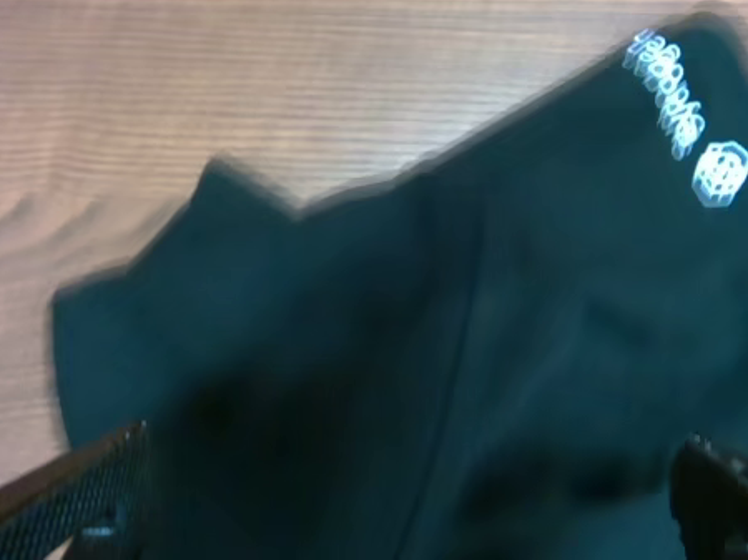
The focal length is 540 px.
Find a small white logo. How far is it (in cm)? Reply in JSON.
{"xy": [723, 167], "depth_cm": 21.7}
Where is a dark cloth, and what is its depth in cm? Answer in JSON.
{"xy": [424, 361], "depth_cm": 21.2}
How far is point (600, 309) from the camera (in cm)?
21.5
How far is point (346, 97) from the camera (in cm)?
23.1
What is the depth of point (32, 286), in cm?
21.8
